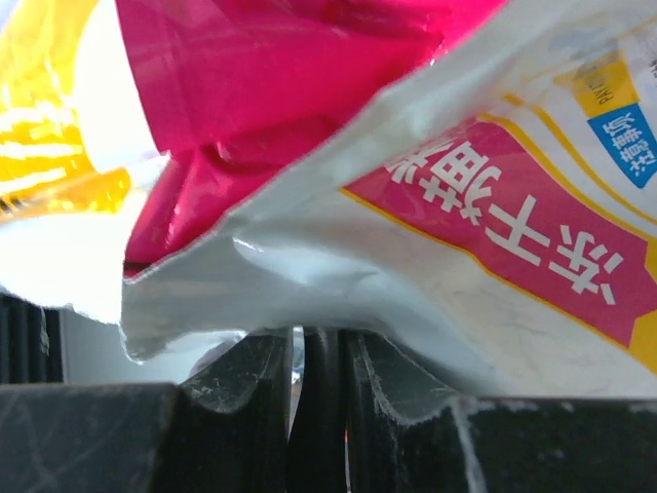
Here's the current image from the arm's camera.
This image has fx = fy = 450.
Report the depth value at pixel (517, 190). The camera is 120 mm from pixel (517, 190).
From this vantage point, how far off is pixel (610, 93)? 126 mm from the camera.
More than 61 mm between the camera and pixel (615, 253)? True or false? true
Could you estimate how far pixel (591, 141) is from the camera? The depth is 129 mm.
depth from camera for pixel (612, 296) Maybe 120 mm.
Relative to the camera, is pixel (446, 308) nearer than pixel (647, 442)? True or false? false
